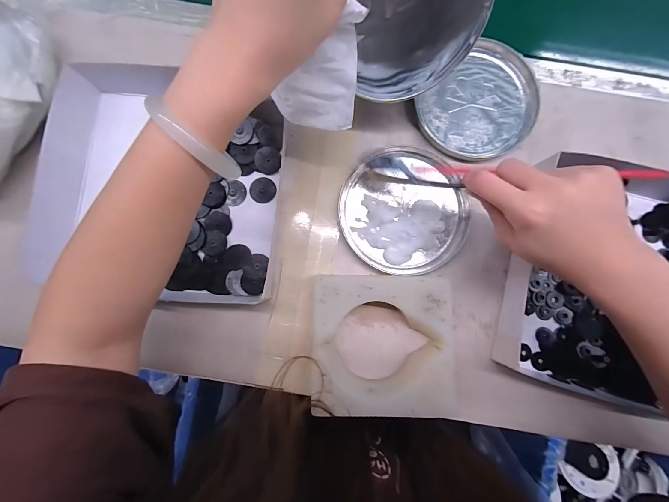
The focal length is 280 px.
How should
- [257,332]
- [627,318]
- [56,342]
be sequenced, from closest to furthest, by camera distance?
[56,342] < [627,318] < [257,332]

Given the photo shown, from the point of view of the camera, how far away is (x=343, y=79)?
21.7cm

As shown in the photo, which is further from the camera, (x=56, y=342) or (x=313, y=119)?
(x=313, y=119)

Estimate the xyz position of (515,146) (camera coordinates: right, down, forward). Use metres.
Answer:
(0.190, -0.109, 0.297)

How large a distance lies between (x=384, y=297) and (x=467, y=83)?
0.814ft

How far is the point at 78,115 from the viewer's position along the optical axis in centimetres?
27.7

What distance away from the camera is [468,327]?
279mm

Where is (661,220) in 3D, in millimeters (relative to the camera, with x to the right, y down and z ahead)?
(335, -31, 290)

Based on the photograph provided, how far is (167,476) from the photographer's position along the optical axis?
0.186 m

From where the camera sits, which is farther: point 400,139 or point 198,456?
point 400,139

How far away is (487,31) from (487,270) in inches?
50.36

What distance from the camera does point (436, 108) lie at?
0.302 meters

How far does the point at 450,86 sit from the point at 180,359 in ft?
1.293

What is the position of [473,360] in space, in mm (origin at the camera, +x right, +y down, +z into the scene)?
(134, 106, 272)

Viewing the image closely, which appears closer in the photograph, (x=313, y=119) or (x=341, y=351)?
(x=313, y=119)

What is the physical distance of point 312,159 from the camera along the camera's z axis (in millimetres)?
296

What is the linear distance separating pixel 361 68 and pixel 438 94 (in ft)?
0.292

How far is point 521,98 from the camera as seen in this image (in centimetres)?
30.4

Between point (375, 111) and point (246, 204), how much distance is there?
0.168m

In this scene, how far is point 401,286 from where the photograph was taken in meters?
0.256

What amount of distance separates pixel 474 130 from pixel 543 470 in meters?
0.497

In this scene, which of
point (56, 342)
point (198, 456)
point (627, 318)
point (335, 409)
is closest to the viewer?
point (56, 342)

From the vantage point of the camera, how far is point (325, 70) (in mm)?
217
